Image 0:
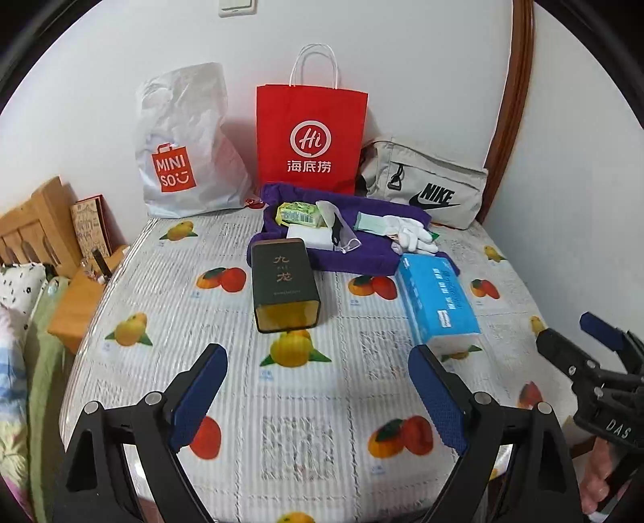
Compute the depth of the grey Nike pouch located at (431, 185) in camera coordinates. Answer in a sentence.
Along the camera's viewing axis, the grey Nike pouch located at (431, 185) is 511mm out.
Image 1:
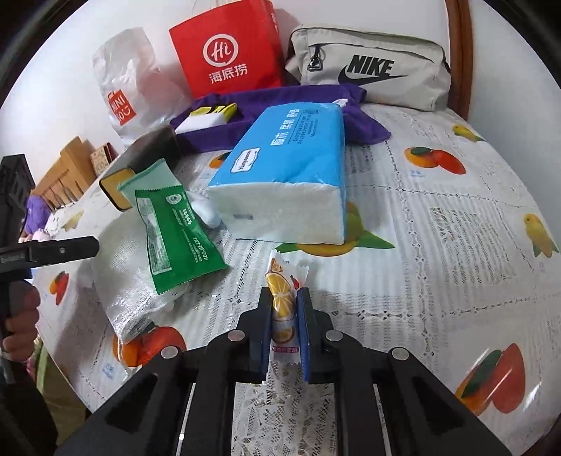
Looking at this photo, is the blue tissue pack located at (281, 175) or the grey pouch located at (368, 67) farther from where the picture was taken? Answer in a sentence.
In terms of distance to the camera, between the blue tissue pack located at (281, 175) and the grey pouch located at (368, 67) the larger belongs to the grey pouch.
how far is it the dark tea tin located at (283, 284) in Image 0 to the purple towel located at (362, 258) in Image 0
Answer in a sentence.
The purple towel located at (362, 258) in Image 0 lies at a distance from the dark tea tin located at (283, 284) in Image 0 of about 154mm.
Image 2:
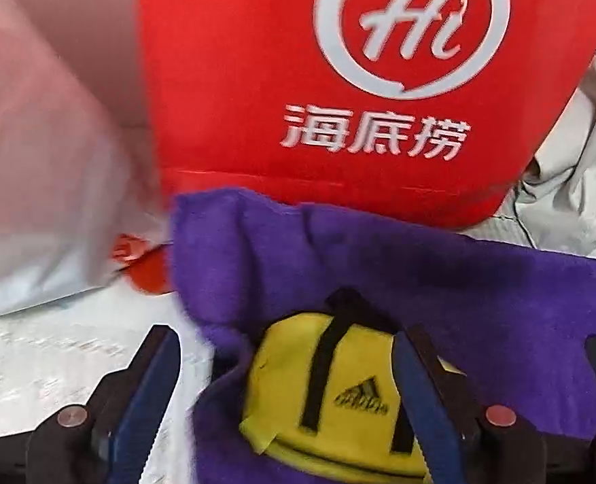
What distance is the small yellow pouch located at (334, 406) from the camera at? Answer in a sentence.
The distance from the camera to the small yellow pouch located at (334, 406) is 186mm.
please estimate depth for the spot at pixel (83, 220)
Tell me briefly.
The spot at pixel (83, 220) is at a depth of 193mm.
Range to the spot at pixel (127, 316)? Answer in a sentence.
The spot at pixel (127, 316) lies at roughly 219mm from the camera.
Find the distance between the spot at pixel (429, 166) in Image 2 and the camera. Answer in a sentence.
The distance between the lens and the spot at pixel (429, 166) in Image 2 is 222mm.
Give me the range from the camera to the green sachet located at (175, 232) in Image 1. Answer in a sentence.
The green sachet located at (175, 232) in Image 1 appears at a camera distance of 157mm.
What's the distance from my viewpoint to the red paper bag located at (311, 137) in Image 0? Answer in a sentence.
The estimated depth of the red paper bag located at (311, 137) in Image 0 from the camera is 457mm.
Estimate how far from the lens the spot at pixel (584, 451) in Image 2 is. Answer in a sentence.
The distance between the lens and the spot at pixel (584, 451) in Image 2 is 66mm.
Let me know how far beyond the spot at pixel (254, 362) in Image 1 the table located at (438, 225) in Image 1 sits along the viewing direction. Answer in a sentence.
Along the depth axis, the table located at (438, 225) in Image 1 lies beyond the spot at pixel (254, 362) in Image 1 by 82mm.
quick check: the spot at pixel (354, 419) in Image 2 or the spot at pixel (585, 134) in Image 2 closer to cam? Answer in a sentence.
Comparing the spot at pixel (354, 419) in Image 2 with the spot at pixel (585, 134) in Image 2, the nearer to the camera is the spot at pixel (354, 419) in Image 2.
